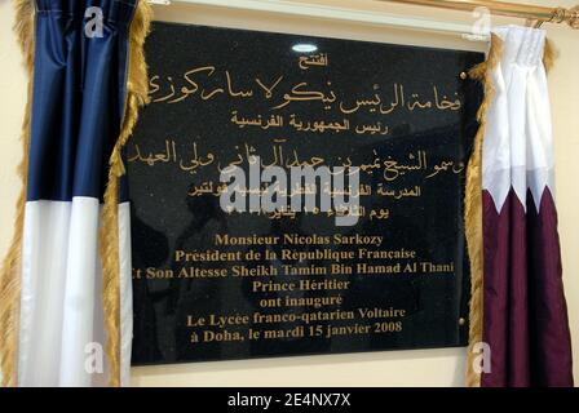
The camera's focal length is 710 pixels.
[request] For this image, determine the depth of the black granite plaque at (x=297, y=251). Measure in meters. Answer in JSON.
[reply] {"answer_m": 1.54}
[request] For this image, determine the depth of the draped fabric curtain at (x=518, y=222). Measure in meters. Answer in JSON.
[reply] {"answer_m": 1.60}
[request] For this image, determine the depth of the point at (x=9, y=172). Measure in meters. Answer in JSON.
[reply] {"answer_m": 1.44}
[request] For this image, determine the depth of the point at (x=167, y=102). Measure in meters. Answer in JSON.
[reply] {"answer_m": 1.50}
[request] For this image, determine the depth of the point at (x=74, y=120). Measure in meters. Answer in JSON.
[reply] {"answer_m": 1.42}
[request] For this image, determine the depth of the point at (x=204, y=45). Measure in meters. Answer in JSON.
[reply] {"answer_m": 1.52}
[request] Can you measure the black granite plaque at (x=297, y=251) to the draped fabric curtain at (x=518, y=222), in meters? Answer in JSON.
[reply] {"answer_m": 0.50}
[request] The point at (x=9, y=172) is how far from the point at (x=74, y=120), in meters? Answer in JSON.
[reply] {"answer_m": 0.17}
